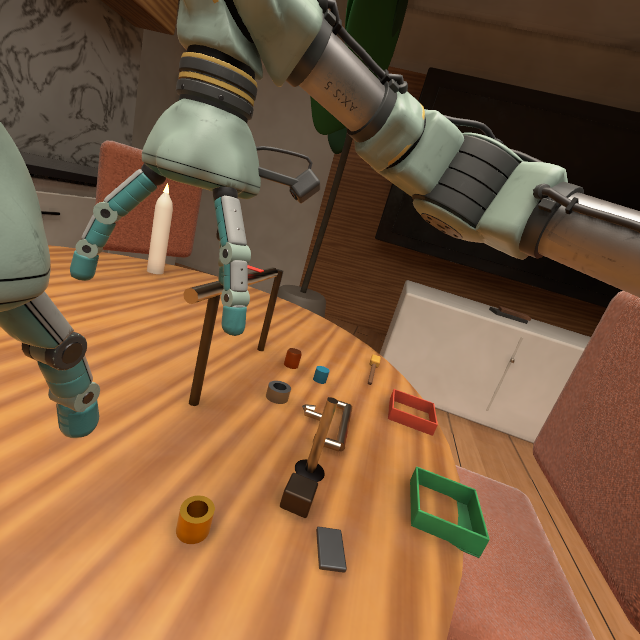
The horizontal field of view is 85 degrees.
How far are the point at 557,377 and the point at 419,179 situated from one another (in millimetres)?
2394

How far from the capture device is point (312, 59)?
279mm

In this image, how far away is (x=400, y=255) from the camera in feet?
11.761

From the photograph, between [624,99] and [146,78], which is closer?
[624,99]

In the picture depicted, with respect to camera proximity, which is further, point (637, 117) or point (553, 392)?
point (637, 117)

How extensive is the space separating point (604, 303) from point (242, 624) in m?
3.710

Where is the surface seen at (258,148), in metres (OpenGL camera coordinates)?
(-0.053, 0.148, -0.303)

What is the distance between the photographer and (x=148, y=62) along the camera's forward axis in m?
3.291

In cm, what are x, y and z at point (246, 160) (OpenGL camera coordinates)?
(-6.0, 13.0, -28.5)

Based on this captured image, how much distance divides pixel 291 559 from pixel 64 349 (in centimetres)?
30.1

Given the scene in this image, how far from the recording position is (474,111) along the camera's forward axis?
9.438 feet

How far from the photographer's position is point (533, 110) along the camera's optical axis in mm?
2785

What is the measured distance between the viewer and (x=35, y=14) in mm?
2004

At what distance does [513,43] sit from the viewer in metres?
3.039

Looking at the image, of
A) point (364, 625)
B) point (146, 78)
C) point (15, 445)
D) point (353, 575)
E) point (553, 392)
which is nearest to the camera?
point (364, 625)

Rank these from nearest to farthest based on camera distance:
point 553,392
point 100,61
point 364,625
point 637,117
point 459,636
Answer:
point 364,625, point 459,636, point 553,392, point 100,61, point 637,117

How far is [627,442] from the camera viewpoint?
608 mm

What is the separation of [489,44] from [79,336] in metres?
4.117

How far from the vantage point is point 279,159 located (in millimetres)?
3718

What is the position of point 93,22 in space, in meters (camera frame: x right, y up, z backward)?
(-1.500, 1.970, -2.321)

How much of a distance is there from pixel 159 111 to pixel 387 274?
9.479ft

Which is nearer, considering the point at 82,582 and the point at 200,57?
the point at 200,57

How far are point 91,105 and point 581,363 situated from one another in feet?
10.601
